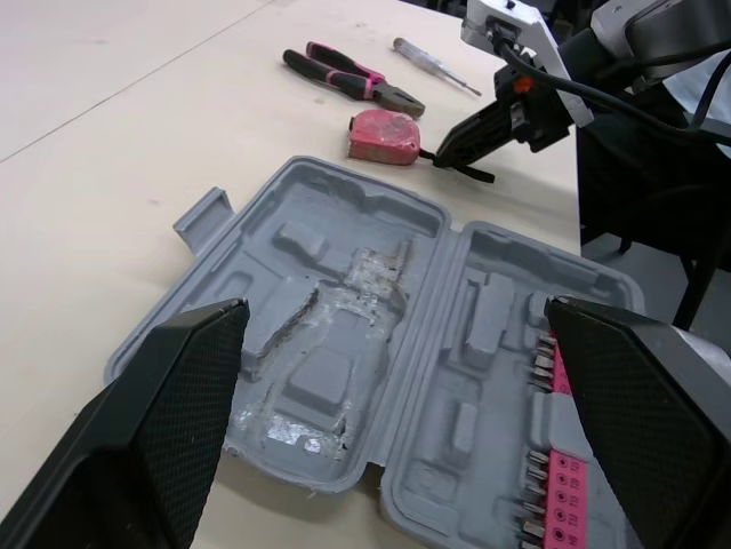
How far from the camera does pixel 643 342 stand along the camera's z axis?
6.9 cm

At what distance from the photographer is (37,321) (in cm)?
22.2

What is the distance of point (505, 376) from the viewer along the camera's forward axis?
229mm

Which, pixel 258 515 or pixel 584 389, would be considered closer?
pixel 584 389

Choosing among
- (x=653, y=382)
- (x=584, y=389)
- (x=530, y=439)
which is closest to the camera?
(x=653, y=382)

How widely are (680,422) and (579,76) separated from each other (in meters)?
0.29

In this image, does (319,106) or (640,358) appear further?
(319,106)

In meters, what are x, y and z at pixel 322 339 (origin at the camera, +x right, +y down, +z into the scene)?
(-0.021, 0.034, 0.231)

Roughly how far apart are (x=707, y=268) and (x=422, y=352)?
94.6 cm

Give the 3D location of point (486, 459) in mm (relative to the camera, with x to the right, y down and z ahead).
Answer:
(54, 83, 200)

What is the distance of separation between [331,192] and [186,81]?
0.670 feet

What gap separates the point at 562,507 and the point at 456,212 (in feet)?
0.68

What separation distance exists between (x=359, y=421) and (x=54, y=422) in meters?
0.13

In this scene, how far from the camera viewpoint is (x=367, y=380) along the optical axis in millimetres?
219

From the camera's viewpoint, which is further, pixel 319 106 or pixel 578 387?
pixel 319 106

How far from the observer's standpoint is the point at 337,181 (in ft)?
1.01

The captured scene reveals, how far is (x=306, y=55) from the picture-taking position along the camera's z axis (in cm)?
48.1

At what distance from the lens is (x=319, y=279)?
0.26 meters

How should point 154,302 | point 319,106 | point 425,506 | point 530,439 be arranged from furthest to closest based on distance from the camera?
point 319,106 → point 154,302 → point 530,439 → point 425,506

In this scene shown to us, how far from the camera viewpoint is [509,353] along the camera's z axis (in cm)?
23.9

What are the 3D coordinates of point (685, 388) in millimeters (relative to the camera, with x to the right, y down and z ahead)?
(44, 16, 61)

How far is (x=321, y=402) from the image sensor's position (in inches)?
8.17

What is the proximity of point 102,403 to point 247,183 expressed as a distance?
276mm
